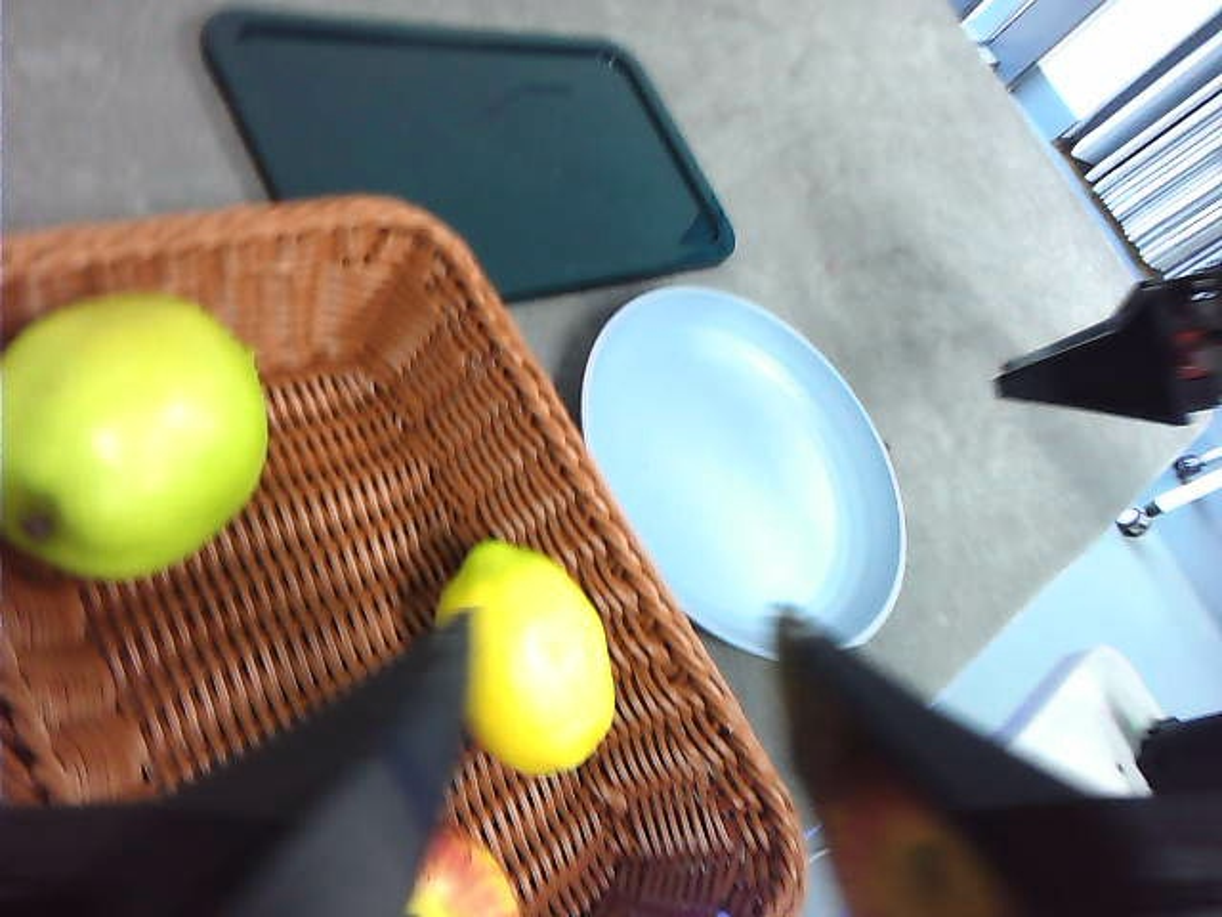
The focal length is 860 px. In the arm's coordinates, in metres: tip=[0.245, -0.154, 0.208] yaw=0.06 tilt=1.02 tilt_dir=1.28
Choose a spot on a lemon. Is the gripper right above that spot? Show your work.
Lemon: pixel (537, 660)
Spot straight below the gripper: (322, 836)
Offset right in the picture ≈ 0.044 m
Offset up in the picture ≈ 0.046 m
Picture right, in the arm's axes = (cos(yaw), sin(yaw)) = (cos(0.06), sin(0.06)) = (0.998, 0.060)
Picture up, in the arm's axes = (-sin(yaw), cos(yaw)) = (-0.060, 0.998)
Move = offset right * picture right + offset up * picture up = 0.044 * (0.998, 0.060) + 0.046 * (-0.060, 0.998) = (0.041, 0.049) m
Target = tip + move = (0.245, -0.154) + (0.041, 0.049) = (0.286, -0.105) m
Length of the move = sqrt(0.041^2 + 0.049^2) = 0.064 m
Lined up (within 0.02 m)? 0.064 >= 0.02, so no
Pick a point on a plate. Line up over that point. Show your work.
Plate: pixel (745, 469)
Spot straight below the gripper: (322, 836)
Offset right in the picture ≈ 0.187 m
Offset up in the picture ≈ 0.196 m
Picture right, in the arm's axes = (cos(yaw), sin(yaw)) = (cos(0.06), sin(0.06)) = (0.998, 0.060)
Picture up, in the arm's axes = (-sin(yaw), cos(yaw)) = (-0.060, 0.998)
Move = offset right * picture right + offset up * picture up = 0.187 * (0.998, 0.060) + 0.196 * (-0.060, 0.998) = (0.175, 0.207) m
Target = tip + move = (0.245, -0.154) + (0.175, 0.207) = (0.420, 0.053) m
Length of the move = sqrt(0.175^2 + 0.207^2) = 0.271 m
Lined up before moving (within 0.02 m)? 0.271 >= 0.02, so no
